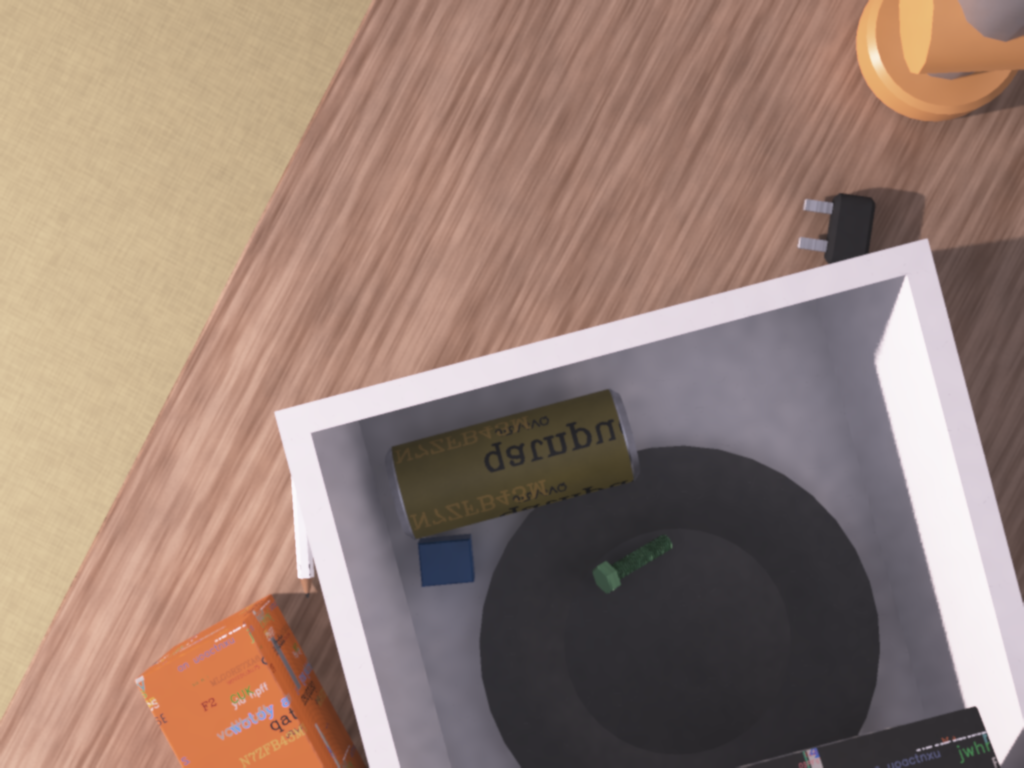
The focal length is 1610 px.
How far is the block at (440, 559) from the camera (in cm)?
91.1
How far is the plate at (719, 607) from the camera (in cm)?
91.6
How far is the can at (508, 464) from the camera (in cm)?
86.7
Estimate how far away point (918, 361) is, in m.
0.733
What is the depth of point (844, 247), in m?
0.917
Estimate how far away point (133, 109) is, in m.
1.869
